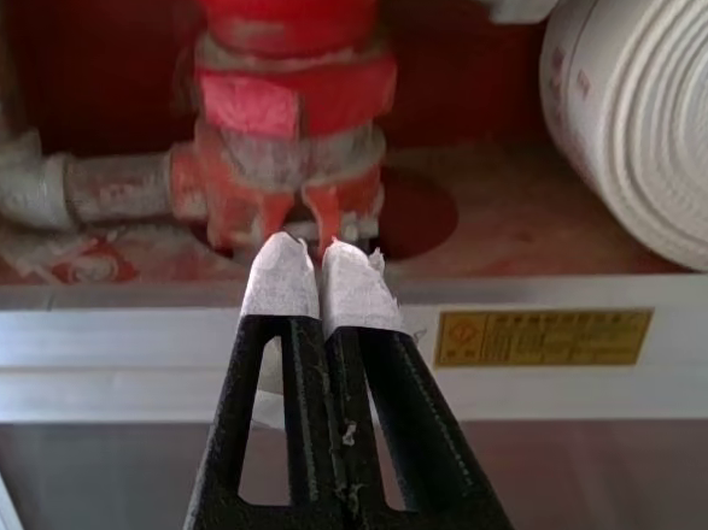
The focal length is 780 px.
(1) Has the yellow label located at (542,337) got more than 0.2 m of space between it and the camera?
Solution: Yes
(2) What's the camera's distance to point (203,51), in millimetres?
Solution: 356
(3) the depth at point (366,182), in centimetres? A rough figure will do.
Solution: 38
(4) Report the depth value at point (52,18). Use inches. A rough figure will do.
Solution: 17
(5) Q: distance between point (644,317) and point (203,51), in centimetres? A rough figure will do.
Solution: 23
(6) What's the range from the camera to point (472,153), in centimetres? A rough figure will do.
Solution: 48
